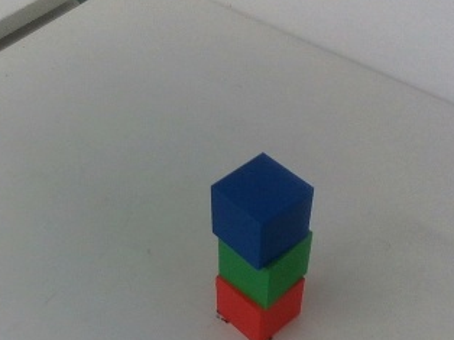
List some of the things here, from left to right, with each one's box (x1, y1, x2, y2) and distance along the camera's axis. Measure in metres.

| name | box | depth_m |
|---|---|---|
| blue cube | [211, 153, 314, 269] | 0.423 |
| green cube | [218, 231, 312, 308] | 0.466 |

